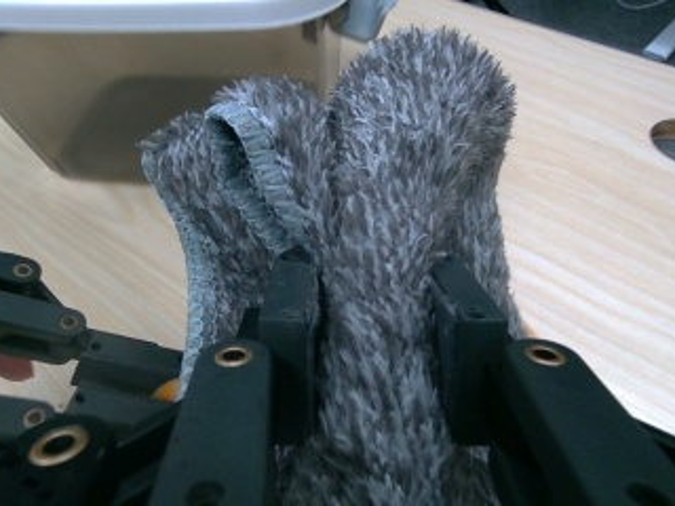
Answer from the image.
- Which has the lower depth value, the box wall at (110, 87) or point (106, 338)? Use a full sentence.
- Of point (106, 338) and the box wall at (110, 87), the one nearer the lens is point (106, 338).
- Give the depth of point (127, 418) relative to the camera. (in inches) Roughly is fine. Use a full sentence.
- Point (127, 418) sits 5 in from the camera.
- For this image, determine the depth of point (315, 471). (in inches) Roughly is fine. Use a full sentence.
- From where the picture was taken, point (315, 471) is about 3 in away.
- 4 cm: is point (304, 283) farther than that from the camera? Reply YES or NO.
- YES.
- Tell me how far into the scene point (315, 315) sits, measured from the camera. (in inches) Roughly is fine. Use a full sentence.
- In camera coordinates, point (315, 315) has a depth of 3 in.
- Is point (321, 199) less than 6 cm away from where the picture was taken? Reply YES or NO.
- NO.
